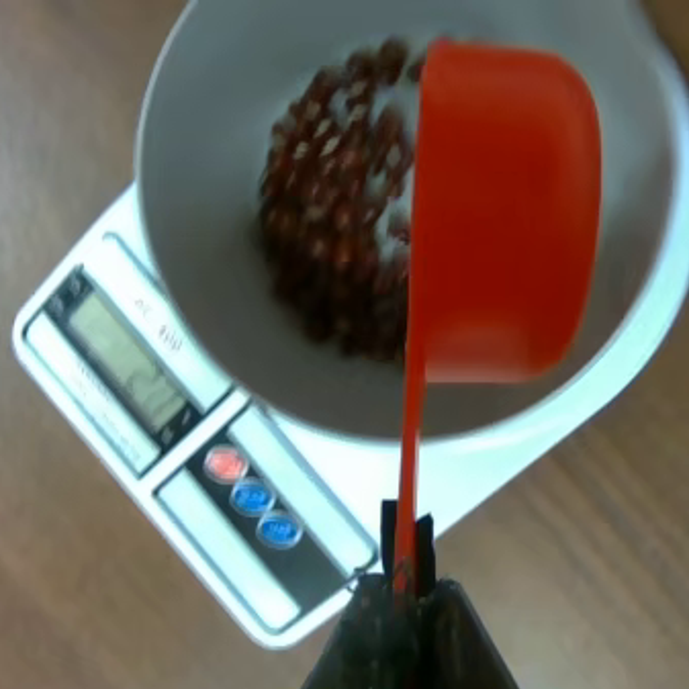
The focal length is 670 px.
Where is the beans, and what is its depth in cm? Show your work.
Position in the image: (336, 225)
Edge pixels: (327, 343), (343, 62)
Size in the image = sqrt((343 - 327)^2 + (343 - 62)^2) = 281 px
Physical size: about 7.7 cm
Distance from the camera = focal length * physical size / size in the image = 670 * 7.7 / 281 = 18.4 cm
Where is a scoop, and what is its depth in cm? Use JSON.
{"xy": [503, 215], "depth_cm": 9.9}
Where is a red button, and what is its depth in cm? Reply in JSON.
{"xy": [225, 469], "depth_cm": 22.7}
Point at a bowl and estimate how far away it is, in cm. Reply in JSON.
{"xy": [182, 123], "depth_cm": 15.7}
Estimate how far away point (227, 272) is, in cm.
16.9
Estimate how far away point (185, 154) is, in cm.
15.9
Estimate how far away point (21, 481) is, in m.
0.26
